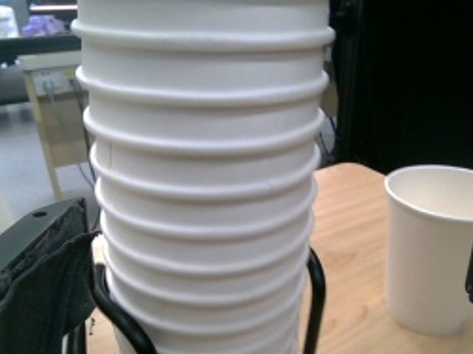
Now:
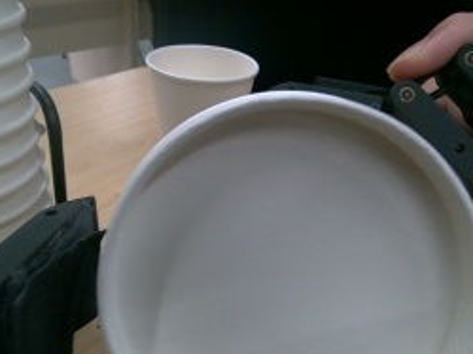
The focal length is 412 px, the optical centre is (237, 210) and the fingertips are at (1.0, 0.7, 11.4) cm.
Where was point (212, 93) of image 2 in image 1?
[464, 234]
